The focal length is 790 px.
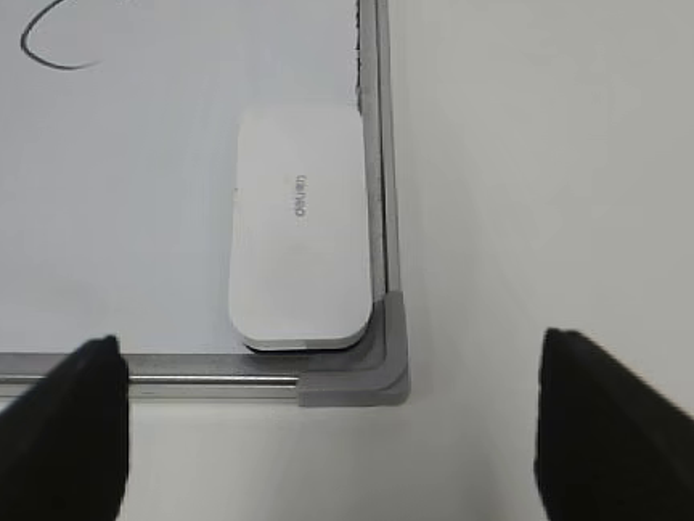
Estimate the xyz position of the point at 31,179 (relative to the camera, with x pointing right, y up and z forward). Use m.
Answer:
(-0.155, 0.040, 0.386)

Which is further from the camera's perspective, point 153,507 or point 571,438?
point 153,507

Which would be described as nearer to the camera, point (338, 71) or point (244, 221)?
point (244, 221)

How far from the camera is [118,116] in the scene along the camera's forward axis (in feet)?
1.343

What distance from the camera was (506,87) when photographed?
42.5 cm

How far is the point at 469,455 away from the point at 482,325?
5.8cm

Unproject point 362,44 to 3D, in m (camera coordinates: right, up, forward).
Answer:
(0.009, 0.122, 0.439)

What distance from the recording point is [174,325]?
34.3 cm

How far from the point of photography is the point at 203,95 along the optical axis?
1.369ft

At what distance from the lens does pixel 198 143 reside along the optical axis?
39.9cm

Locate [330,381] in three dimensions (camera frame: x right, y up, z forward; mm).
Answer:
(-7, -49, 320)

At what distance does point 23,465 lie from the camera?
85 mm

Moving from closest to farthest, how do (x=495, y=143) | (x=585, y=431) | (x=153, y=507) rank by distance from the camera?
1. (x=585, y=431)
2. (x=153, y=507)
3. (x=495, y=143)

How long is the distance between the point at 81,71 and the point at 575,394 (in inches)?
15.26

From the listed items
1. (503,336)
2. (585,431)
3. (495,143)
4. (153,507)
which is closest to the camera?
(585,431)

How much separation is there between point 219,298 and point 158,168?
84mm

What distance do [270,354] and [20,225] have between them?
0.462ft

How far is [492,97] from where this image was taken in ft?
1.383

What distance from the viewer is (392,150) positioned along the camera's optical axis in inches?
15.76

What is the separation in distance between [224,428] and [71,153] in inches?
6.60

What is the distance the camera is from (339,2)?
45.8 centimetres

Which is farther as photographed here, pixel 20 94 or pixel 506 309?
pixel 20 94

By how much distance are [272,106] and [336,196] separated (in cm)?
6.3
